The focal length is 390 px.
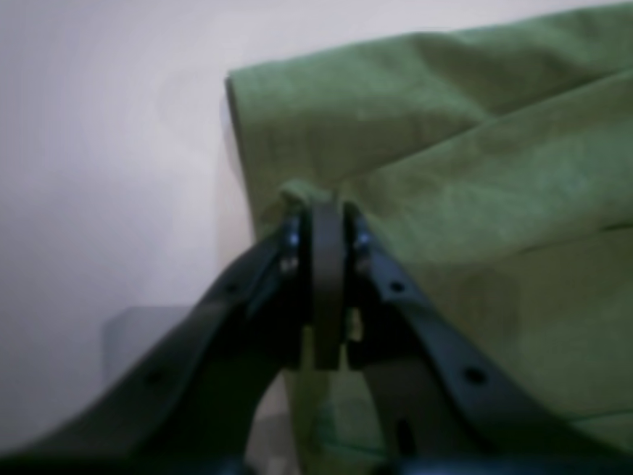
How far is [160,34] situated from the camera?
0.136 m

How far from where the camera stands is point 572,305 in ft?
0.447

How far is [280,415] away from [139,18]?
0.475 ft

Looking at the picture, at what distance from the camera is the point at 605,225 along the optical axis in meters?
0.135

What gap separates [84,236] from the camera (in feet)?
0.461

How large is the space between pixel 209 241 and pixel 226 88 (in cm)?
5.3

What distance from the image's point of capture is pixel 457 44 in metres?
0.132

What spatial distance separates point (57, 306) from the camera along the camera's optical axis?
0.142 meters

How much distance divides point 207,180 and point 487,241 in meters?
0.097

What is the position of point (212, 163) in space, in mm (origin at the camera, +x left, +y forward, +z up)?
(36, 137, 26)

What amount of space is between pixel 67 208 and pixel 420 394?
13.5 centimetres

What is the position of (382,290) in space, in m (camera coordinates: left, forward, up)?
(-0.014, 0.083, -0.011)

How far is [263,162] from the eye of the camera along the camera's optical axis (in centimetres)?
13.3

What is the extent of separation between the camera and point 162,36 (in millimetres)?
136

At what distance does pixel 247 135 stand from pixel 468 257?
0.275ft

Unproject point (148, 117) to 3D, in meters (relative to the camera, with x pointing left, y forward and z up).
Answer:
(0.058, 0.138, 0.042)

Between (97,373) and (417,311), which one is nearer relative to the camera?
(417,311)

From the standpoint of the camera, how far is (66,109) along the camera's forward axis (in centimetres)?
13.9

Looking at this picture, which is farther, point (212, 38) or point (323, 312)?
point (212, 38)

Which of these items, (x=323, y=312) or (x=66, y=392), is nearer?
(x=323, y=312)
